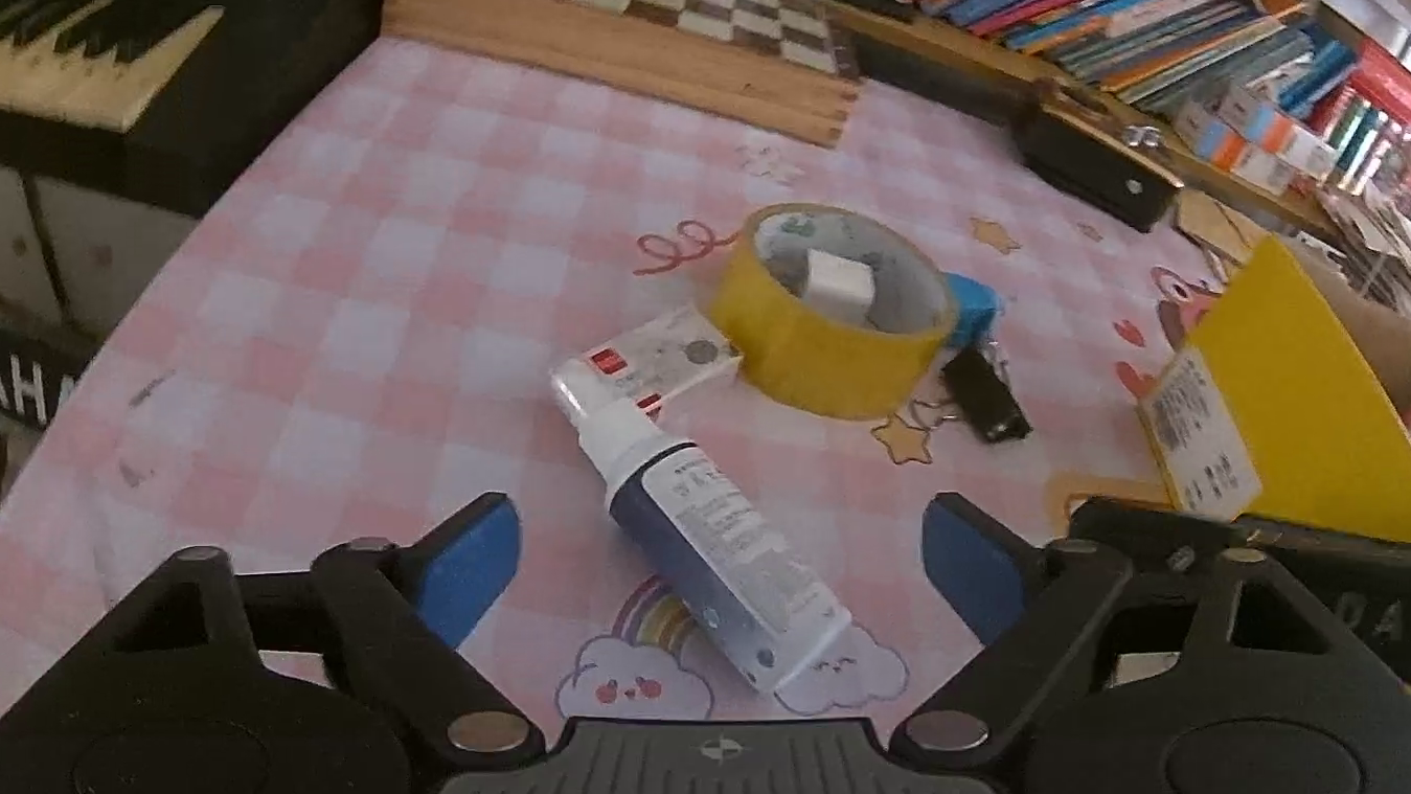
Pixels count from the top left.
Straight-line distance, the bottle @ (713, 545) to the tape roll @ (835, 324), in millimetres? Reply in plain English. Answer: The distance separating the bottle @ (713, 545) and the tape roll @ (835, 324) is roughly 99mm.
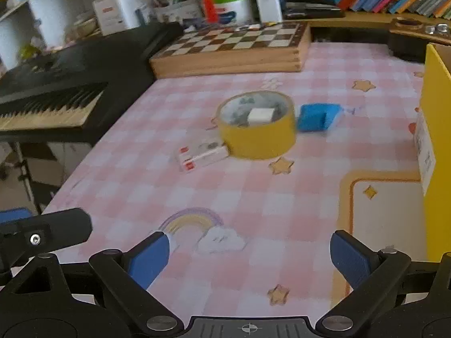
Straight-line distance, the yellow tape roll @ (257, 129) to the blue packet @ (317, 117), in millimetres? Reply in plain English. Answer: The distance separating the yellow tape roll @ (257, 129) and the blue packet @ (317, 117) is roughly 78mm.
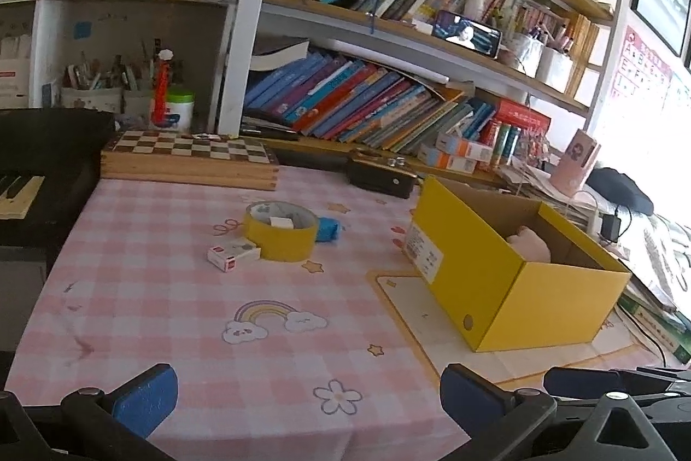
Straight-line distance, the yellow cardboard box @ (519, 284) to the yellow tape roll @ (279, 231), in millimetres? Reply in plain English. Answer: The distance separating the yellow cardboard box @ (519, 284) and the yellow tape roll @ (279, 231) is roughly 263mm.
